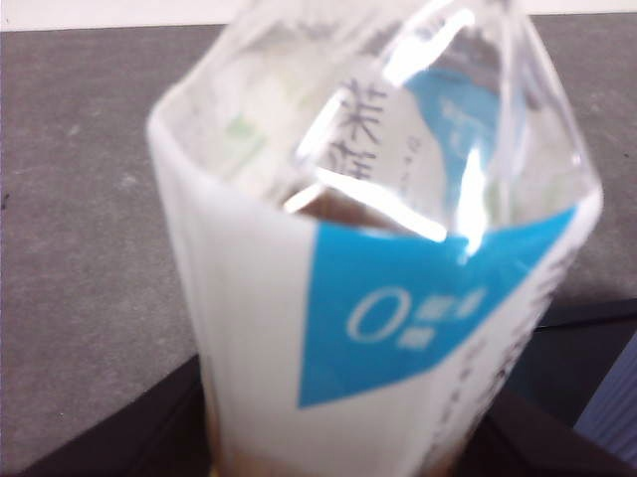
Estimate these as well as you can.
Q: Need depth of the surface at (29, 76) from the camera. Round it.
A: That's 17 in.
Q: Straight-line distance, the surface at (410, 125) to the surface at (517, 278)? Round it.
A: About 4 in.
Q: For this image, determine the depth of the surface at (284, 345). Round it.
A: 3 in.
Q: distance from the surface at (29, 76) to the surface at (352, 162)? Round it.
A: Best guess: 16 in.
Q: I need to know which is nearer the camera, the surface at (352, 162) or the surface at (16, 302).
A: The surface at (352, 162), it seems.
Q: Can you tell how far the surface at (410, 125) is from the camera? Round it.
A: Estimated at 9 in.
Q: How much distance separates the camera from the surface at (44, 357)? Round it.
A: About 9 in from the camera.
